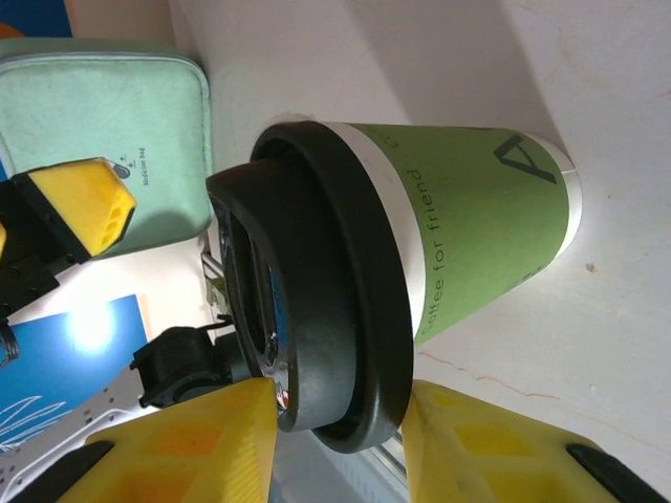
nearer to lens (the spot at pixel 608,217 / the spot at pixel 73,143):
the spot at pixel 608,217
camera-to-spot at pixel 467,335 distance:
229 mm
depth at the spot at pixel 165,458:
61 mm
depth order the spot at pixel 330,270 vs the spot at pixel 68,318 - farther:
the spot at pixel 68,318
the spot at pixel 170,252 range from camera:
738 mm
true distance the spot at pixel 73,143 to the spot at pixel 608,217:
512 mm
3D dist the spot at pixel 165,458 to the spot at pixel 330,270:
42 mm
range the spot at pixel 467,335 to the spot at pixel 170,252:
630 mm
